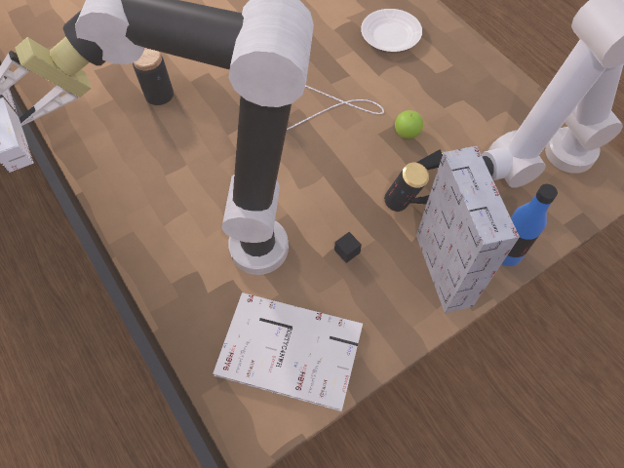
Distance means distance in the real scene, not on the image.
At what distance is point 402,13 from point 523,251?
74.2 centimetres

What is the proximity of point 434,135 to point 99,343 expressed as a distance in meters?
1.337

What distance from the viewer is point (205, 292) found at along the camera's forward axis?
3.639ft

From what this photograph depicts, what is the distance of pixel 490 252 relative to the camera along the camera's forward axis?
0.866 m

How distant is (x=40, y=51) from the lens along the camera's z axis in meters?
0.781

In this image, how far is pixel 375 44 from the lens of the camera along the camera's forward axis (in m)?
1.419

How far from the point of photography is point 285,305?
1079mm

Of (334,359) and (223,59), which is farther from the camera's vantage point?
(334,359)

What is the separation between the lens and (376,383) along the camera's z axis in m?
1.022

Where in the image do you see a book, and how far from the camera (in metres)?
(290,351), 1.035 metres

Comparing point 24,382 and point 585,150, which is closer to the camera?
point 585,150

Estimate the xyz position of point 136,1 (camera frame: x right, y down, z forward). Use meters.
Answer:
(-0.230, -0.304, 0.734)

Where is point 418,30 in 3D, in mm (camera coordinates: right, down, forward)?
(273, -519, 1433)

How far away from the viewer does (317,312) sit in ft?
3.516

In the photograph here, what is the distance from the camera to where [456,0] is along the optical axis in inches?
108.33

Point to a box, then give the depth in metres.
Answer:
[464, 229], 0.896 metres

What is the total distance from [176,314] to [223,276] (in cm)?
11.7

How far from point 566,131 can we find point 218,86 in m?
0.806

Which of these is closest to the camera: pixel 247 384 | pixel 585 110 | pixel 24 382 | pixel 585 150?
pixel 247 384
